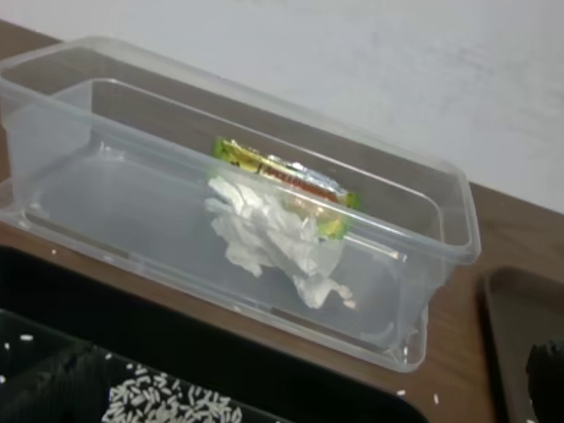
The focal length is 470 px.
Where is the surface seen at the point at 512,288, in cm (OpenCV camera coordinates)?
(21.6, 7.2, 42.3)

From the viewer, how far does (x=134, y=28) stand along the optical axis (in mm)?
596

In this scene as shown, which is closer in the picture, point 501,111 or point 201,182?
point 201,182

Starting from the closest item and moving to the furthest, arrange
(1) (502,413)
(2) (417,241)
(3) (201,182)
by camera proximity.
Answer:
1. (2) (417,241)
2. (3) (201,182)
3. (1) (502,413)

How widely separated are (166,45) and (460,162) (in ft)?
1.334

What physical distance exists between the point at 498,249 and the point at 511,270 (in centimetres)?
5.6

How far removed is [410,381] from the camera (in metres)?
0.309

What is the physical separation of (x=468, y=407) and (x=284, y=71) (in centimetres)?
43.1

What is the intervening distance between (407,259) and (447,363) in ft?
0.355

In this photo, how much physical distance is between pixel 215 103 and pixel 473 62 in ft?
1.063

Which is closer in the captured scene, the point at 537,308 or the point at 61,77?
the point at 61,77

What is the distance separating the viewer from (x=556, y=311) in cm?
41.5

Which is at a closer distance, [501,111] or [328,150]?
[328,150]

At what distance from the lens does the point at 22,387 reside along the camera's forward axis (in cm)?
7.7

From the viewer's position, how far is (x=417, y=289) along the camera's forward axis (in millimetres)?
289

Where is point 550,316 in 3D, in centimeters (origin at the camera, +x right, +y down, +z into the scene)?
(24.2, 9.5, 40.6)

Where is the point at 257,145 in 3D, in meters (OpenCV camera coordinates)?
(-0.020, -0.056, 0.397)

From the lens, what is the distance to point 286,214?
27.9cm

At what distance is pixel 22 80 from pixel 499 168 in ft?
1.743

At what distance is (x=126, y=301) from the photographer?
0.259 metres

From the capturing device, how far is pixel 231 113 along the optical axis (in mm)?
392

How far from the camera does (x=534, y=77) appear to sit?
524 mm

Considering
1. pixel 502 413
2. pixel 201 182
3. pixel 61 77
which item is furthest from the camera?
pixel 61 77
